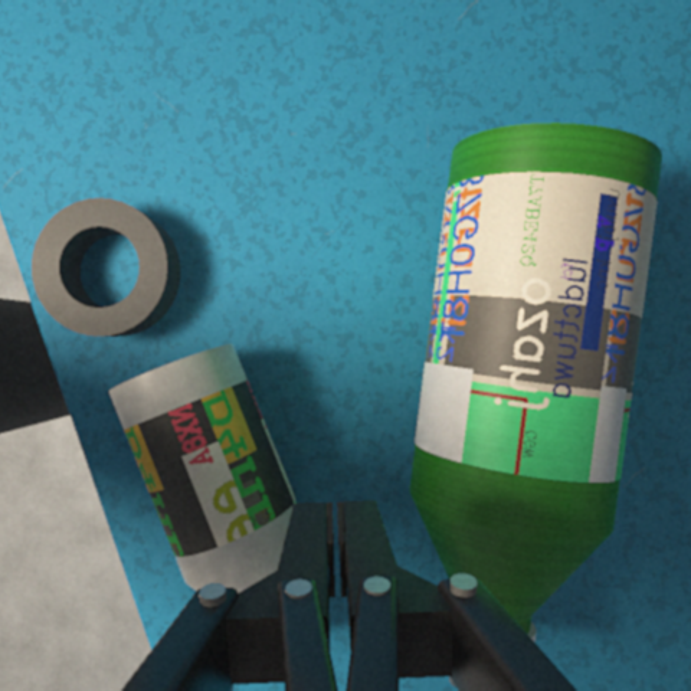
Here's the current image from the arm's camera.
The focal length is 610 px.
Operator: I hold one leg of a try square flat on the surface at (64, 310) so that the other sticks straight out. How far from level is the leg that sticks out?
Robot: 90°
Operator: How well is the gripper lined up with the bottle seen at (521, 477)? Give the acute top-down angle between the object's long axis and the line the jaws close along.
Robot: 81°
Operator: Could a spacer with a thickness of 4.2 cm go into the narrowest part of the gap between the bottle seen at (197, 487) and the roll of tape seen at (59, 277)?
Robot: no
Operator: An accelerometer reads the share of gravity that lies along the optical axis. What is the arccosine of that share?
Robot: 1°
